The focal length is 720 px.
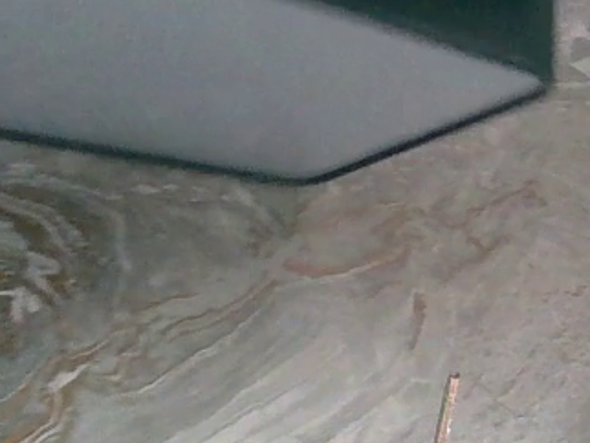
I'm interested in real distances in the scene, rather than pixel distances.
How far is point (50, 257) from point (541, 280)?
0.607ft

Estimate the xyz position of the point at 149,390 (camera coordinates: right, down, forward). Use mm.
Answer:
(-38, 45, 193)

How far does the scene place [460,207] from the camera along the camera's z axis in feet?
0.944

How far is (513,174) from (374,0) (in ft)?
0.623

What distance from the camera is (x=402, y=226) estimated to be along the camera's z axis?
0.268 m

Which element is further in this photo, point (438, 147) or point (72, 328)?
point (438, 147)

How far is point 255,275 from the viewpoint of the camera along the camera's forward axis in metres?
0.228

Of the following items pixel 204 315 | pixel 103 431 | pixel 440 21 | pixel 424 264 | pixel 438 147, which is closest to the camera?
pixel 440 21

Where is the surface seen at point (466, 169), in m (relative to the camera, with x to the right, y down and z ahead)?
(0.073, -0.022, 0.302)

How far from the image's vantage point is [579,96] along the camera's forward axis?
0.380 m

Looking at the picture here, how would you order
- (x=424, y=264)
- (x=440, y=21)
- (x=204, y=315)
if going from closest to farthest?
(x=440, y=21) < (x=204, y=315) < (x=424, y=264)

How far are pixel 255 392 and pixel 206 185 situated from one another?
7.1 cm

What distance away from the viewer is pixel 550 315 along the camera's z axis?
0.275m

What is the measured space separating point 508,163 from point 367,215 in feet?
0.299

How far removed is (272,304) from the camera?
224 millimetres

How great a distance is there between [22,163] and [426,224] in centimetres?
13.9

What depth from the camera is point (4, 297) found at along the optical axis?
19.3 centimetres

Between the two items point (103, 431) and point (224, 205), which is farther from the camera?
point (224, 205)

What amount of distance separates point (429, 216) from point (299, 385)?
9.6cm

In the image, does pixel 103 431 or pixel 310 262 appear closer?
pixel 103 431

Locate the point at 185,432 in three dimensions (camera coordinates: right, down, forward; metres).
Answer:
(-0.029, 0.056, 0.191)

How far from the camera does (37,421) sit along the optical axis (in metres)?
0.178

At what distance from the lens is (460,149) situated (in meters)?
0.309
